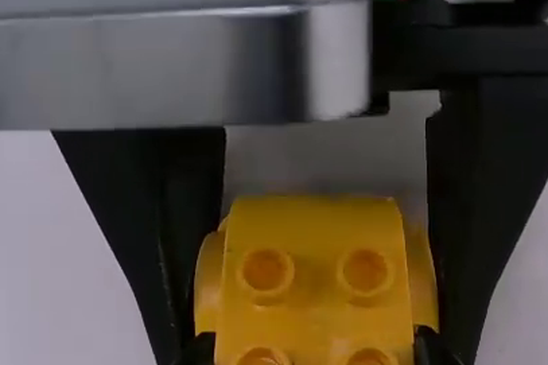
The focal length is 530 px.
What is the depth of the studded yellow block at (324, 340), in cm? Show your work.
Actual size ≈ 3.2 cm
Opposite edges: (217, 340), (412, 340)
Size in pixels = 412 - 217 = 195 px
Depth = focal length · actual size / size in pixels = 530 · 3.2 / 195 = 8.7 cm
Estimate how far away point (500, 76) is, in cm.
8.9
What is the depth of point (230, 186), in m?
0.169
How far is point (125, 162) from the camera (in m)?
0.102
